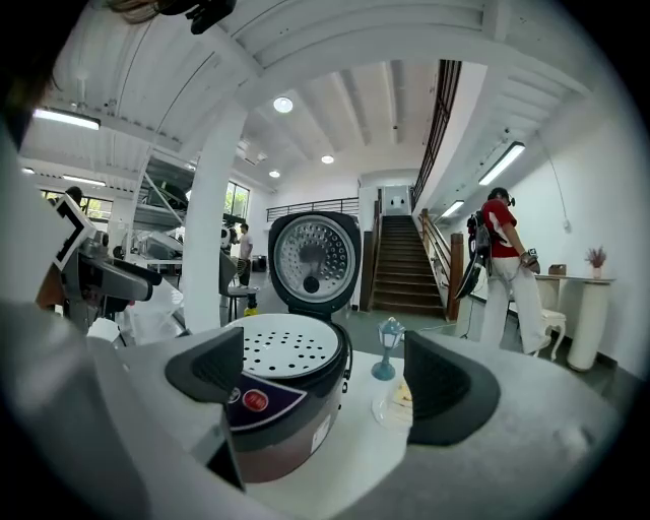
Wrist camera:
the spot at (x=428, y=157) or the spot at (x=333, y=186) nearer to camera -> The spot at (x=428, y=157) is in front.
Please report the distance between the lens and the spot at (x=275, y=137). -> 4.75 metres, roughly.
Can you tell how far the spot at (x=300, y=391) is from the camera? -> 0.12 metres from the camera.
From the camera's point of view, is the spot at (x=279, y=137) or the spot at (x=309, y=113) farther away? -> The spot at (x=279, y=137) is farther.
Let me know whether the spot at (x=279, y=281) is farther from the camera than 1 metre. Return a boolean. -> False
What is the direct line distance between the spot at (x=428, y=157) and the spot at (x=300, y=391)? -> 4.58 metres
